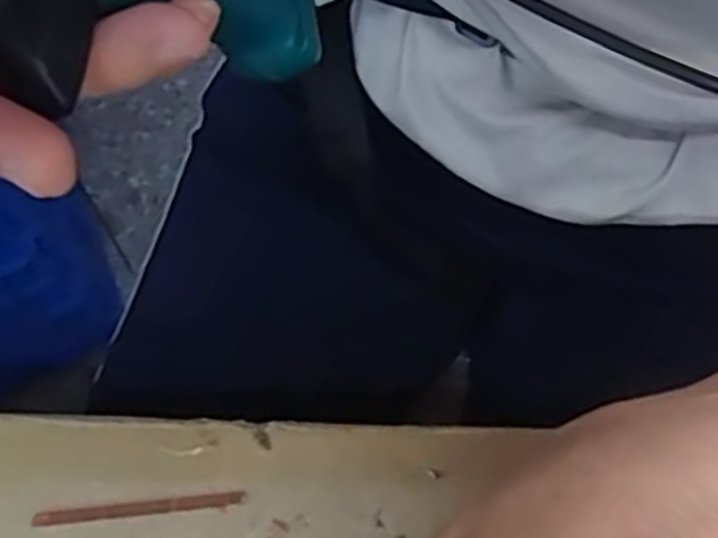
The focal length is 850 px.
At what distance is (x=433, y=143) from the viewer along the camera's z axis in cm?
34.0

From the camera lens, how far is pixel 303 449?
0.690 feet

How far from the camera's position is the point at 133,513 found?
0.687ft

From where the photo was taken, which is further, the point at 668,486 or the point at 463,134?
the point at 463,134

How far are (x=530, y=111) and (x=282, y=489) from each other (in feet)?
0.582

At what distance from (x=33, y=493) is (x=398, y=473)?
8.4 cm

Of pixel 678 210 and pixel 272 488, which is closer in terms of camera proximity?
pixel 272 488

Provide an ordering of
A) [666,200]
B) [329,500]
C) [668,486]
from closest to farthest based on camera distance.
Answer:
[668,486] < [329,500] < [666,200]

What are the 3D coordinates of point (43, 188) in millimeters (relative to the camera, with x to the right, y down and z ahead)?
(-57, -15, 167)

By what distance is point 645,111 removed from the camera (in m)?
0.283

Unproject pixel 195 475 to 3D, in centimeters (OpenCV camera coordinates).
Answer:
(-3.7, 4.8, 21.0)

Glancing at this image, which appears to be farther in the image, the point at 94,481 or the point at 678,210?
the point at 678,210

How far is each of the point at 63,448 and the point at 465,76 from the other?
195 mm

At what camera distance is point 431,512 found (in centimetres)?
20.2

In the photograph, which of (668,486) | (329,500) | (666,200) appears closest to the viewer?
(668,486)

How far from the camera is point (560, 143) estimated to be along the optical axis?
31.6 cm

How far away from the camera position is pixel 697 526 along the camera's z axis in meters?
0.126

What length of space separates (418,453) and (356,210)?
7.51 inches

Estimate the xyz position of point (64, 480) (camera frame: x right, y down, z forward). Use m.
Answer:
(-0.067, 0.049, 0.214)

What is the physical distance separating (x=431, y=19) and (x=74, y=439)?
8.07 inches

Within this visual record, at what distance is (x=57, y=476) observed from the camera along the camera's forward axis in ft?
0.703

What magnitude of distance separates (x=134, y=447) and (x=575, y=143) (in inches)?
7.46

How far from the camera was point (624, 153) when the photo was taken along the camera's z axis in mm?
310
